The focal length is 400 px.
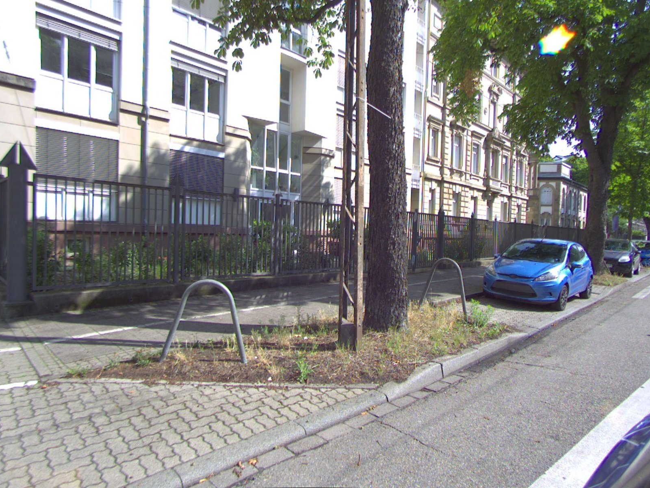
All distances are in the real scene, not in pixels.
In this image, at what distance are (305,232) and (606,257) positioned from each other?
13.5 m

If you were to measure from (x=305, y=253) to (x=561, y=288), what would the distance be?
18.6 feet

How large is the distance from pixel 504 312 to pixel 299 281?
448 cm

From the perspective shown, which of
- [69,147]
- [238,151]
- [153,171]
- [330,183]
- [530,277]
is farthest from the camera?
[330,183]

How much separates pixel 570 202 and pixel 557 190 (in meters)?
4.07

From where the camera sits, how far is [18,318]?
5599mm

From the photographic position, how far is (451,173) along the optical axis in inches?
1086

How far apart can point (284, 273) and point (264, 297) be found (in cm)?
188

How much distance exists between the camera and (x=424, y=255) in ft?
57.1

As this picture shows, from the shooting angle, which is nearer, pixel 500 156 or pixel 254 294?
pixel 254 294

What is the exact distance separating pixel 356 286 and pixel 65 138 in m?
10.7

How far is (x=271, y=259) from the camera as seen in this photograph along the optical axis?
9977 mm

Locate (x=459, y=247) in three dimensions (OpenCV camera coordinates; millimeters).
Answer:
(5402, 124, 16438)

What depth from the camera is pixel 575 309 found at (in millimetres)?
8926

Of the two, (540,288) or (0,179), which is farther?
(0,179)

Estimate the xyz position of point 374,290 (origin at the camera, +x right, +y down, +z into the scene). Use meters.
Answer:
(0.66, 0.60, 5.42)

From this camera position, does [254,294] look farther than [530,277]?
No

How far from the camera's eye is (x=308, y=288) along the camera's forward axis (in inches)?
358

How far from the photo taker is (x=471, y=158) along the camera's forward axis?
2945cm

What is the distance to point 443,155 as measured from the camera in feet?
88.0

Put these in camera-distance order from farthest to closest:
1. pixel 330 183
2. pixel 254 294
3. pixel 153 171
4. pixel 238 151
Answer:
pixel 330 183, pixel 238 151, pixel 153 171, pixel 254 294

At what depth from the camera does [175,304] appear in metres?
6.88

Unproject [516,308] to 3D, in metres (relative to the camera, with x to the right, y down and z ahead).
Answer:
(4.03, 1.31, 8.66)
